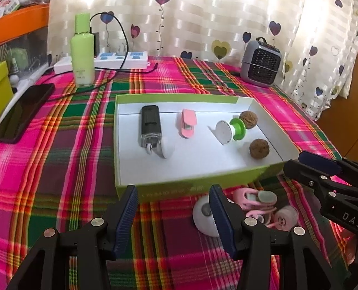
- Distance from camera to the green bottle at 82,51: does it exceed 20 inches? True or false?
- false
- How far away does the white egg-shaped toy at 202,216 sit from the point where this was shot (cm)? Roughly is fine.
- 15 centimetres
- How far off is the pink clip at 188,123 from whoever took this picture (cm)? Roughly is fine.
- 22 centimetres
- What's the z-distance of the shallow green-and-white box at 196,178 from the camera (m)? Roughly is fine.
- 0.15 metres
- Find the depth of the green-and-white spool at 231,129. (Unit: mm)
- 215 millimetres
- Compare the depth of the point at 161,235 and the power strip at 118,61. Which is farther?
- the power strip at 118,61
